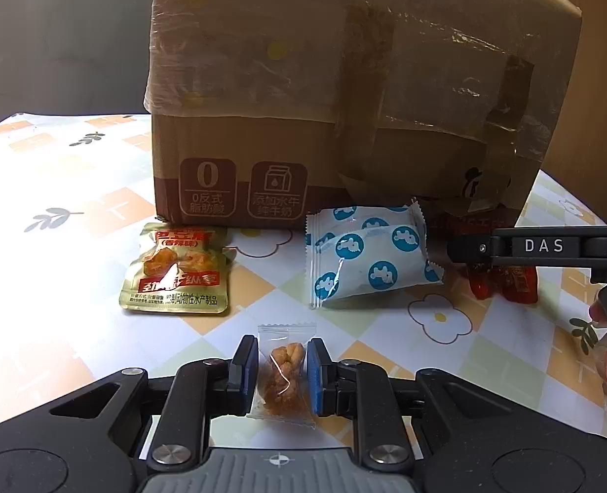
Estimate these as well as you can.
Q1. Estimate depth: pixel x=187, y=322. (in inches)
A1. 7.0

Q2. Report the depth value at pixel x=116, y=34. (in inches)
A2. 36.8

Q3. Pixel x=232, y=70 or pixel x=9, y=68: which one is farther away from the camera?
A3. pixel x=9, y=68

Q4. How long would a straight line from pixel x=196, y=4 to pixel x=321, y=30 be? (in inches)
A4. 2.3

